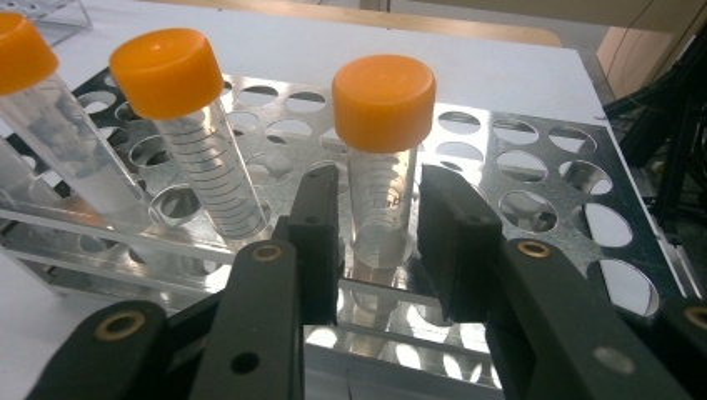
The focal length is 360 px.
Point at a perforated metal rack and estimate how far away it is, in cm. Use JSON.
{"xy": [541, 164], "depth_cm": 14.2}
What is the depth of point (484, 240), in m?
0.075
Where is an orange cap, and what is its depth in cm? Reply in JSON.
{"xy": [165, 70], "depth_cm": 7.2}
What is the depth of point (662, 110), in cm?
111.8
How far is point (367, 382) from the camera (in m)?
0.159
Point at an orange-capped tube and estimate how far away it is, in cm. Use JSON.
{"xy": [384, 85], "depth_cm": 6.4}
